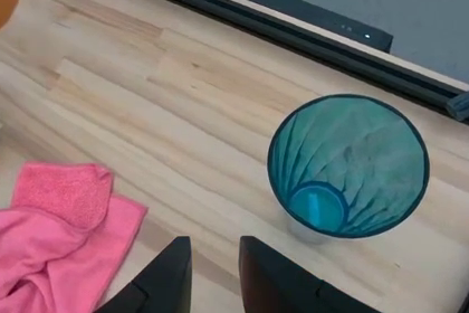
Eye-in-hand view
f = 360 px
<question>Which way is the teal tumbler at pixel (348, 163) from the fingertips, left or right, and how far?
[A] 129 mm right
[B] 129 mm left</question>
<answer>A</answer>
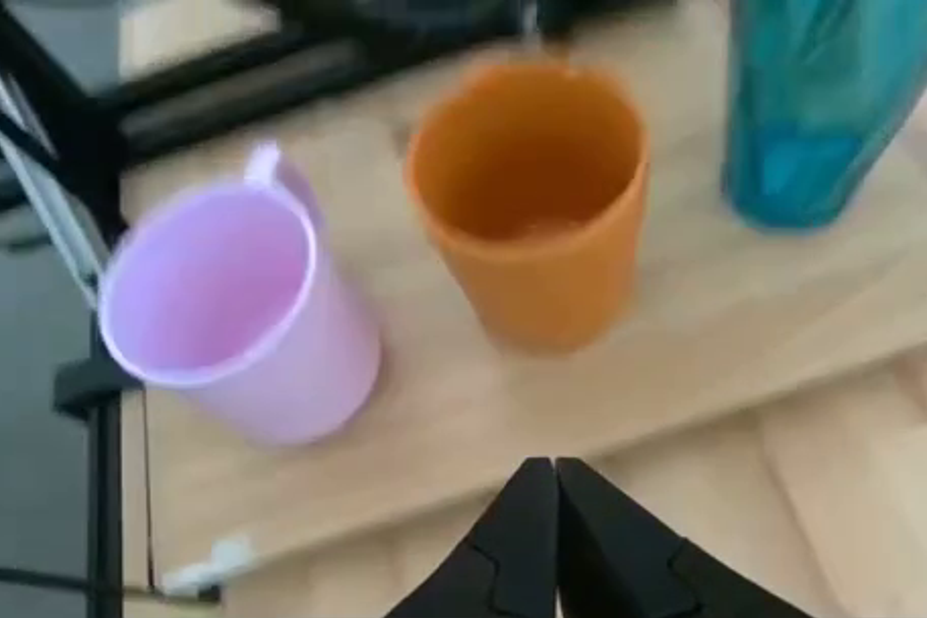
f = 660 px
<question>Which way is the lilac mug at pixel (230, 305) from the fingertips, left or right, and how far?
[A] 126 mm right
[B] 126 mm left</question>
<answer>B</answer>
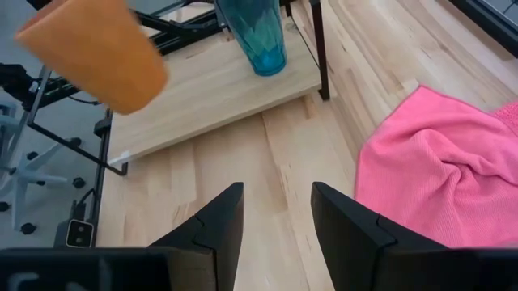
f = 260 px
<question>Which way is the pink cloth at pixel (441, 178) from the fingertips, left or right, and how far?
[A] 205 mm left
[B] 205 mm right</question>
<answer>B</answer>
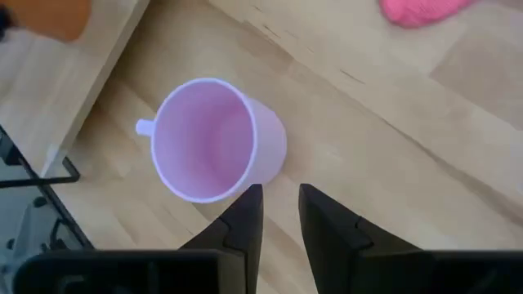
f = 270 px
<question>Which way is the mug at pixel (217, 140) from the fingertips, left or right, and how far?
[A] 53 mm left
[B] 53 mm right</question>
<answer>A</answer>
